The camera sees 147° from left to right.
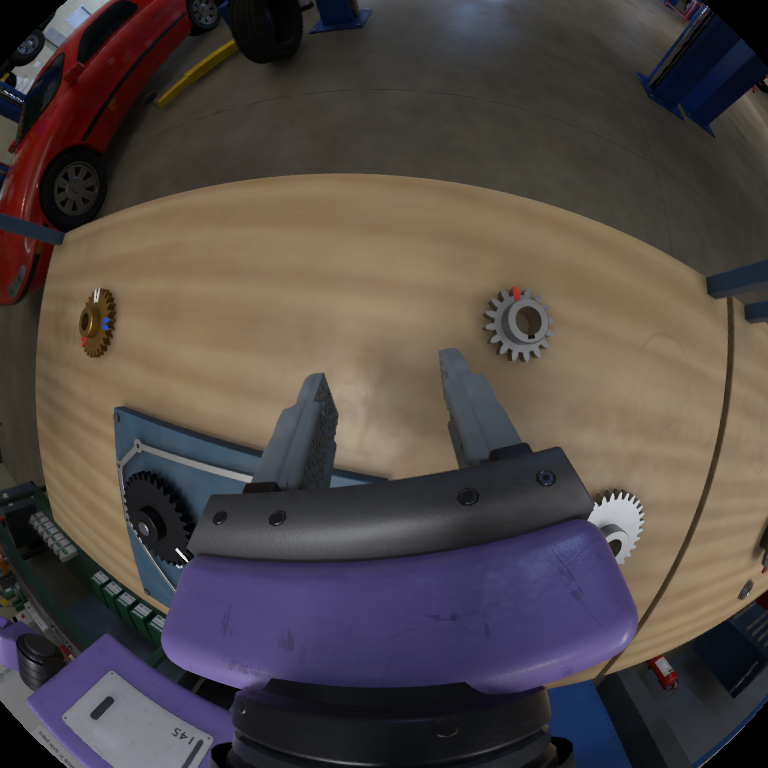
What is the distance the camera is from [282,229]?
9.83 inches

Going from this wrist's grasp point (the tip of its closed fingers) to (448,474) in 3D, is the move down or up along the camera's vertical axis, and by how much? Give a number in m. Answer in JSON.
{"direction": "down", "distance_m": 0.020}

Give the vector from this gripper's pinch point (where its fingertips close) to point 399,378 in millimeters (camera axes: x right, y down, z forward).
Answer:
(12, -5, 93)

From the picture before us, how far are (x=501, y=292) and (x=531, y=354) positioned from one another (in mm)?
58

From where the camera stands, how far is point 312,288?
0.820ft

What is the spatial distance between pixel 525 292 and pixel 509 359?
0.058 m

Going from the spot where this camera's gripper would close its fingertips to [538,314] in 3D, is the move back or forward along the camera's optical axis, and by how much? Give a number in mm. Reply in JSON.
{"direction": "forward", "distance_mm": 54}

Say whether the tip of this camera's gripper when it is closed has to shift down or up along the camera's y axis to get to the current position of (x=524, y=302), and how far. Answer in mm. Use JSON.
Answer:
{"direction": "up", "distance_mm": 63}

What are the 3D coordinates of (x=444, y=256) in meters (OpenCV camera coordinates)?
(0.052, -0.109, 0.237)

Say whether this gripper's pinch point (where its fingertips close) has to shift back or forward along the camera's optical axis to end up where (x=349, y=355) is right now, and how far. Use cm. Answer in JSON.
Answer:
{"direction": "forward", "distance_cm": 9.6}

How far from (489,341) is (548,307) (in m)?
0.061

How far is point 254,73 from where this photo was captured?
1.087 m

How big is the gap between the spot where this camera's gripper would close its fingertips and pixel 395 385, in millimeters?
94

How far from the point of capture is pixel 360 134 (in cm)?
106.2

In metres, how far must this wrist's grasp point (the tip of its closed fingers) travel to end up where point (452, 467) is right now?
0.131

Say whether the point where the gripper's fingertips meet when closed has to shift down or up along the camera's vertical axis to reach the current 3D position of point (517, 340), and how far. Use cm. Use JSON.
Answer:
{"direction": "up", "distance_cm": 3.3}

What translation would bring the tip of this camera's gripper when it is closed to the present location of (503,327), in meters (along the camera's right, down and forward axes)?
(0.093, -0.045, 0.067)

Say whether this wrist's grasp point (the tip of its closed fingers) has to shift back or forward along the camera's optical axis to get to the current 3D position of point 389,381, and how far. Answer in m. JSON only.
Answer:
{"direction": "forward", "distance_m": 0.094}

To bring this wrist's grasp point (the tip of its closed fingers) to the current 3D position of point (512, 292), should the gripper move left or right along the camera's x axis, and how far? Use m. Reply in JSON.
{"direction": "right", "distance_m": 0.105}

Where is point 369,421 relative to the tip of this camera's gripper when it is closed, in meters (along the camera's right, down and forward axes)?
(-0.013, 0.031, 0.097)
